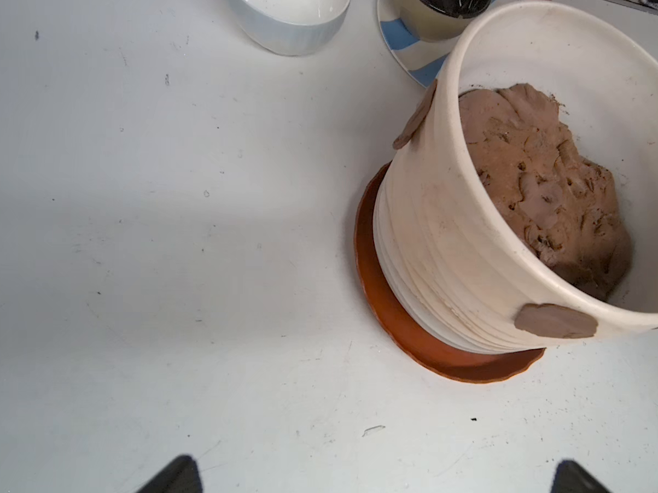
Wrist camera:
I need to know which is nearer the camera, the surface at (93, 106) or the surface at (359, 471).
Of the surface at (359, 471) and the surface at (93, 106), the one nearer the lens is the surface at (359, 471).
quick check: the surface at (629, 215) or the surface at (44, 115) closer to cam?
Looking at the surface at (629, 215) and the surface at (44, 115), what sits nearer the lens is the surface at (629, 215).
What's the depth to the surface at (48, 41)?
The distance from the camera to the surface at (48, 41) comes out to 35.2 cm.
How long would a straight line from the surface at (462, 118) to the surface at (44, 115) be?
The distance of the surface at (462, 118) from the surface at (44, 115) is about 32.6 cm.
Could you estimate how far the surface at (57, 316) is from the camera?
The depth at the surface at (57, 316) is 28.1 cm.
What's the range from the camera to the surface at (462, 118)?
The distance from the camera to the surface at (462, 118) is 26.5 cm.
